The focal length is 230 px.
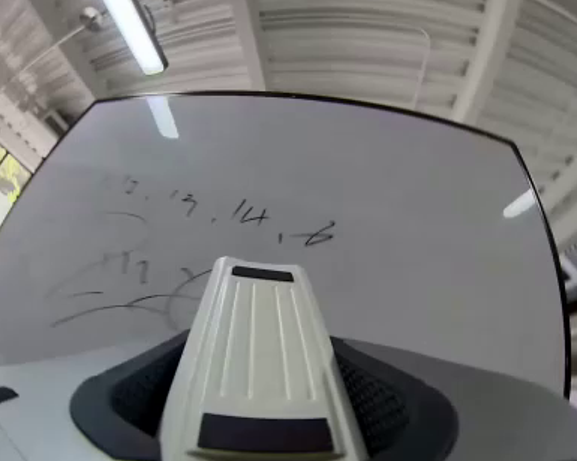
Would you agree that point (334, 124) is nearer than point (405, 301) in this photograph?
No

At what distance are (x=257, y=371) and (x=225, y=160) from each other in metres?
0.344

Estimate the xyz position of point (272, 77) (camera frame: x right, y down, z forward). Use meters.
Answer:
(-0.104, -1.184, 1.525)

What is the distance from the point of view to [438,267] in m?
0.276

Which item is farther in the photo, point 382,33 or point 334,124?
point 382,33

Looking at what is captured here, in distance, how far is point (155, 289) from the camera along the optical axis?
25.1 centimetres

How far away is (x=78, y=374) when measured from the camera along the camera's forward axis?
0.614 ft

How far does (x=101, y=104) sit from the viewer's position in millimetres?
478

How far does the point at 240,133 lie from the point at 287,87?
1.543 meters

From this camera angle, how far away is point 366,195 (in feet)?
1.076

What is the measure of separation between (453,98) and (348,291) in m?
2.035

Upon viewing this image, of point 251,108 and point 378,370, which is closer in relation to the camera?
point 378,370

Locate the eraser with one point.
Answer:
[260, 347]

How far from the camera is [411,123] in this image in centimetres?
41.7

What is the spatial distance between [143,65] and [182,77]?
0.554m

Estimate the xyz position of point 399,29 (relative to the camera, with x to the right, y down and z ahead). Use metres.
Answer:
(0.765, -1.287, 1.103)

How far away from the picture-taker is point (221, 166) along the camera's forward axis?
0.351 m

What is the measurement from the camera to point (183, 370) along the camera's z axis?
6.3cm
